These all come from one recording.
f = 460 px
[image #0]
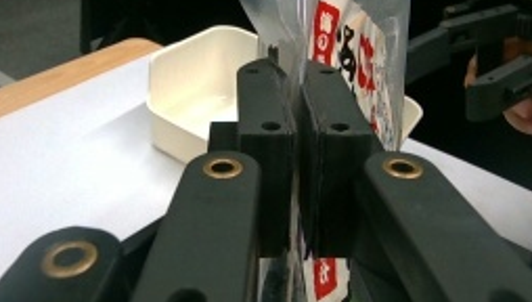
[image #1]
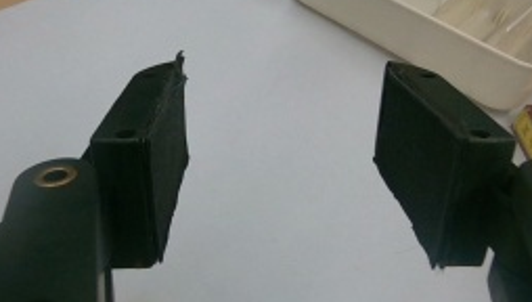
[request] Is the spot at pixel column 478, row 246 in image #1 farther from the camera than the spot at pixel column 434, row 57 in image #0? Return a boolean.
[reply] False
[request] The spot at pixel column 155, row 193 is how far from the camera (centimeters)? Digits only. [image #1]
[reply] 8.0
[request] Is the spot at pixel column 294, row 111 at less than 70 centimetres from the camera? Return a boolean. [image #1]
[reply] True
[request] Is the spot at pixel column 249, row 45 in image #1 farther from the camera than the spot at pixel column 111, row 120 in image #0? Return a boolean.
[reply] False
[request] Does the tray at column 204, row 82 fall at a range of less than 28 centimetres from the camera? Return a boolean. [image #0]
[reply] False
